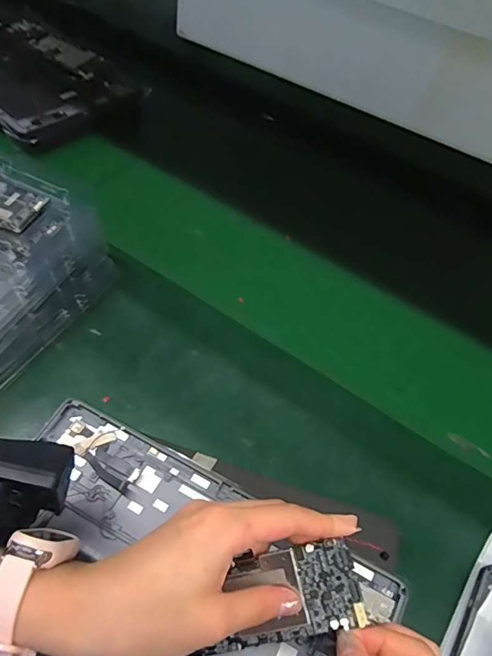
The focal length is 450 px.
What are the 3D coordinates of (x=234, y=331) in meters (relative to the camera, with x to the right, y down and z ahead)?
(-0.010, 0.005, 0.386)

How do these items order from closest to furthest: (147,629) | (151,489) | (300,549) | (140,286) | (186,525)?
(147,629) < (186,525) < (300,549) < (151,489) < (140,286)

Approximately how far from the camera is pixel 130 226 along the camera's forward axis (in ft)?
1.452

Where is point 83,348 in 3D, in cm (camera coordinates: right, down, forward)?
(-13.7, 1.9, 37.4)

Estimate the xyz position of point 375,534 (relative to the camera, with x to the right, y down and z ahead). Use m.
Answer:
(0.087, 0.139, 0.287)

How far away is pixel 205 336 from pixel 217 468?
0.406 feet

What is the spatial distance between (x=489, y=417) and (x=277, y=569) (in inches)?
9.97

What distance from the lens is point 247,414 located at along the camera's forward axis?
349 millimetres

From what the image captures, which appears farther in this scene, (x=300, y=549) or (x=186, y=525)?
(x=300, y=549)

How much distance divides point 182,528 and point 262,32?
0.524 m

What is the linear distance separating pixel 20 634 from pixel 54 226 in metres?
0.298

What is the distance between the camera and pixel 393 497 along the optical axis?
32.3cm

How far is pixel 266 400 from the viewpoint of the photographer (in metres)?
0.356

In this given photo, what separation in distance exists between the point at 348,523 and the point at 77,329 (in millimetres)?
271

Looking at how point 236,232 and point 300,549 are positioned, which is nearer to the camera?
point 300,549

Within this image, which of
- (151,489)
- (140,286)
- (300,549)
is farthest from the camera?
(140,286)

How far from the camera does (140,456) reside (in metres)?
0.293

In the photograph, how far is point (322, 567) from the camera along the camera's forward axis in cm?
22.6

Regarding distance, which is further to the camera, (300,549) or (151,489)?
(151,489)

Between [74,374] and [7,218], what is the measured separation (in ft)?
0.443

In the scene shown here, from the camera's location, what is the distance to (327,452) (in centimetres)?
33.8

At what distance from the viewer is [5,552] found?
18.3cm

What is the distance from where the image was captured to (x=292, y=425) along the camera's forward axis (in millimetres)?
347
